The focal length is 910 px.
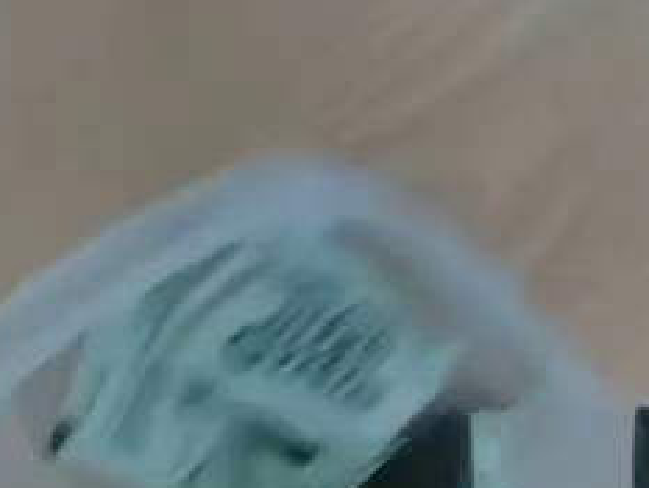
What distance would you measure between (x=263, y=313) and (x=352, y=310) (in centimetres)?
1.6

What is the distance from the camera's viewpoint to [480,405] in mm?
180

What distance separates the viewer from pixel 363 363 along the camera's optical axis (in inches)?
6.21

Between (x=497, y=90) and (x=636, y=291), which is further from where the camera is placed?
(x=636, y=291)

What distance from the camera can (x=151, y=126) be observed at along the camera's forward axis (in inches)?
5.81

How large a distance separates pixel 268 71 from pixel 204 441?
0.211ft

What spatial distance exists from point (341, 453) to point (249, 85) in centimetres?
6.7

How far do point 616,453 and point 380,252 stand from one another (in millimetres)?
77

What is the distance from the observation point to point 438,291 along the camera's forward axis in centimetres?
16.9

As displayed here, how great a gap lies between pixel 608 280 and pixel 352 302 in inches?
2.19

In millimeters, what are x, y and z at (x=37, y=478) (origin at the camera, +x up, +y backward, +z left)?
(-41, -165, 49)

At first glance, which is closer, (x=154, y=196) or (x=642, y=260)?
(x=154, y=196)

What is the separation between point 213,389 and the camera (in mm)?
157

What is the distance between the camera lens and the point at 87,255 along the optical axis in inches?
6.02

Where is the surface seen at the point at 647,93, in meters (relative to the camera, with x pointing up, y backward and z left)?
(0.028, -0.163, -0.061)

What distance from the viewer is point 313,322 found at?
153mm

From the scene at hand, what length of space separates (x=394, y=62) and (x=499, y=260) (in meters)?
0.044

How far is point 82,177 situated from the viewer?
0.148 metres

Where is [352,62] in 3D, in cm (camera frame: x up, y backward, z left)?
(3.0, -15.0, -0.5)

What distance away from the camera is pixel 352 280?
159mm
